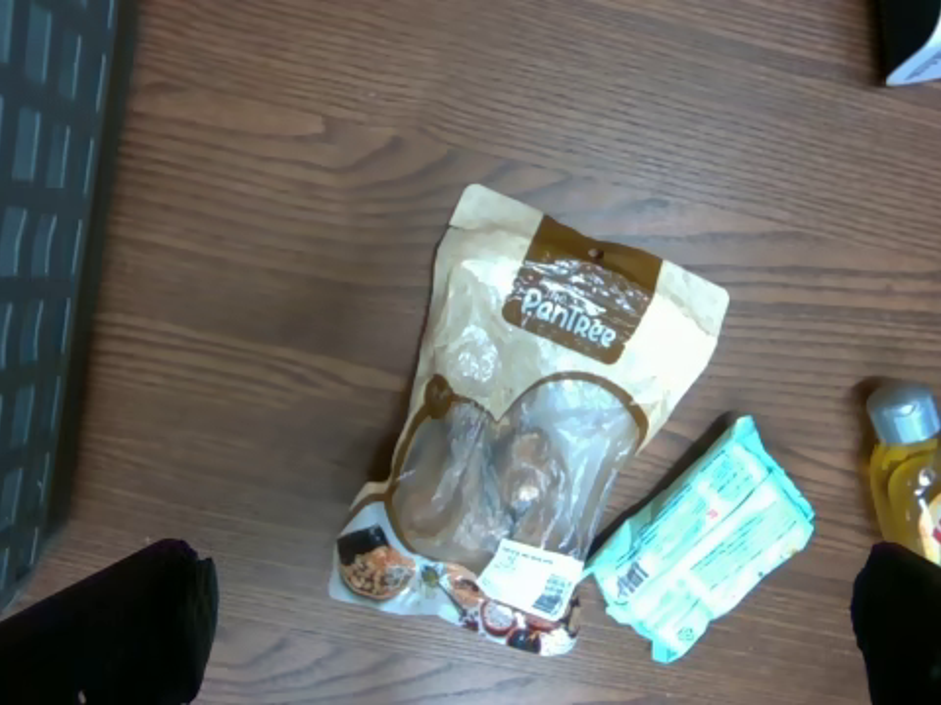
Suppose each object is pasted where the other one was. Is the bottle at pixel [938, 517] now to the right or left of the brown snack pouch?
left
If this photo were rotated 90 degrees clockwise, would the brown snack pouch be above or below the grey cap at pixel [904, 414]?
above
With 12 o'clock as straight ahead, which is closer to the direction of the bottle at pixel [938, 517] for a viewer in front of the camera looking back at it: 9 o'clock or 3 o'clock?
9 o'clock
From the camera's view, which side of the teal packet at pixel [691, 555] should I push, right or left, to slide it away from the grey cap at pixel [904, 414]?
right
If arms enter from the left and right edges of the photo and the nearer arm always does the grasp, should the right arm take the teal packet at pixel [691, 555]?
yes
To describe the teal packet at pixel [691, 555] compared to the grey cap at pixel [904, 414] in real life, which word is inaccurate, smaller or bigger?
smaller
